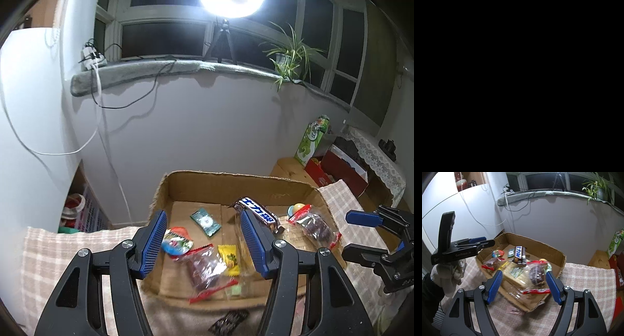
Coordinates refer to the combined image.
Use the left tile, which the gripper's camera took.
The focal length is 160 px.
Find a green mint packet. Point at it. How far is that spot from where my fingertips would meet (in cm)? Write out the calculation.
Where the fingertips would meet: at (203, 213), depth ≈ 13.1 cm
Green mint packet: at (206, 222), depth ≈ 22.6 cm
Ahead = object depth - fingertip depth = 22.6 - 13.1 = 9.5 cm
Right of the fingertips ≈ 0.3 cm
Down from the fingertips ≈ 3.9 cm
Total distance = √(ahead² + right² + down²) = √(9.5² + 0.3² + 3.9²) = 10.3 cm
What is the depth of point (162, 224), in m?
0.10
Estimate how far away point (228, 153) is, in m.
0.71
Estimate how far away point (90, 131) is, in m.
0.46
